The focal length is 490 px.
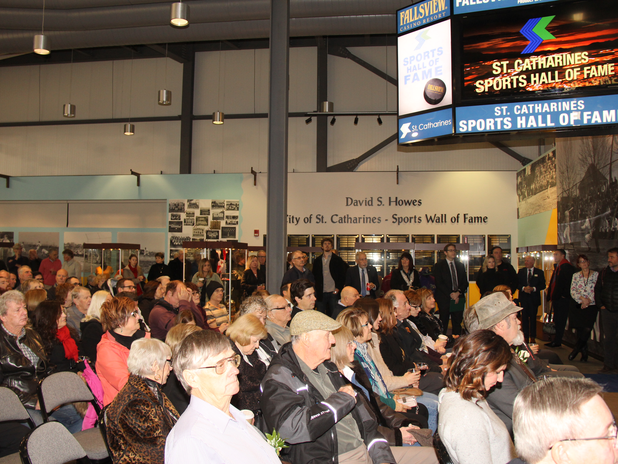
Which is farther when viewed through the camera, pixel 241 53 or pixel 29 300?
pixel 241 53

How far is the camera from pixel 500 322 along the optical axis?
3.49 m

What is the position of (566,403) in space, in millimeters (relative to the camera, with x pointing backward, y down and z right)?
(-1438, 498, 750)

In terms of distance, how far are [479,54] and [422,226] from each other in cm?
872

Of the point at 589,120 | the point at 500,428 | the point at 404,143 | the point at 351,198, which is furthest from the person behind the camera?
the point at 351,198

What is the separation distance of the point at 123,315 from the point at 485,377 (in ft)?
9.22

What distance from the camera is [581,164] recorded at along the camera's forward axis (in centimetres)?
882

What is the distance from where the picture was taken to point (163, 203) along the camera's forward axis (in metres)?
15.2

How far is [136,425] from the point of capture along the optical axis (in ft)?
7.60

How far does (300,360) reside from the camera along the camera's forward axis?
2.78m

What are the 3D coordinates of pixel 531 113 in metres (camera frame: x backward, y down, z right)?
(-5.27, -1.26, 2.38)

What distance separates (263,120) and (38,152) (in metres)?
7.70

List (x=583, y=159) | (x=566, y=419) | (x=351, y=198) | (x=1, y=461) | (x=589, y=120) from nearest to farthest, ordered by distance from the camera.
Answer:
(x=566, y=419) < (x=1, y=461) < (x=589, y=120) < (x=583, y=159) < (x=351, y=198)

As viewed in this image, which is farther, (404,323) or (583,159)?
(583,159)

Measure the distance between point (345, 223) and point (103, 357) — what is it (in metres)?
11.1

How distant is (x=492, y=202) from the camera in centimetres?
1391

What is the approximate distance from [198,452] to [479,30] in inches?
221

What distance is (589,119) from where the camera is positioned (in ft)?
16.7

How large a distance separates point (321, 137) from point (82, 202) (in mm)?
7974

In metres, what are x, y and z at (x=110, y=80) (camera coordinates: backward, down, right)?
(-15.95, -5.00, -6.59)

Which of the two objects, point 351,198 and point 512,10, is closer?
point 512,10

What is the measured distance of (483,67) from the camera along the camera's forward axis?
18.4 ft

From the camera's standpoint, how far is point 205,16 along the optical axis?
33.7 feet
